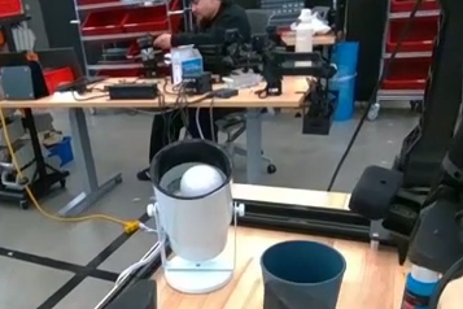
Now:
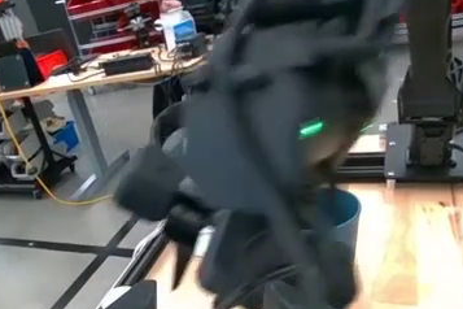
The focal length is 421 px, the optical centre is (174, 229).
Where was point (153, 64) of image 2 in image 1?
[158, 94]
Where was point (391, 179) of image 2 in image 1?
[374, 240]
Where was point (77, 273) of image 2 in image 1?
[53, 289]
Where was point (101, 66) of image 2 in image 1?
[107, 90]
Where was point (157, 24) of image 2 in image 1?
[167, 57]
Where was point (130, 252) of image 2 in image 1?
[110, 276]
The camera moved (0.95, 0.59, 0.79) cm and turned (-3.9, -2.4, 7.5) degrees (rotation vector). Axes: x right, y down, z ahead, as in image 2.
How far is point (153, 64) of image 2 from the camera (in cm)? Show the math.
Match in image 1: (158, 94)
Lens distortion: small
Corrected for the turn = (158, 94) rotated by (3.9, 2.4, -7.5) degrees = (156, 64)
Disparity in x = 156 - 153 = 3 px, too small to triangulate
Estimated depth ≈ 209.9 cm
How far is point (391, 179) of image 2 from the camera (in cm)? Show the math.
Match in image 1: (374, 240)
Lens distortion: small
Corrected for the turn = (374, 240) rotated by (3.9, 2.4, -7.5) degrees = (394, 183)
Disparity in y = 183 - 179 = 4 px, too small to triangulate
Estimated depth ≈ 62.8 cm
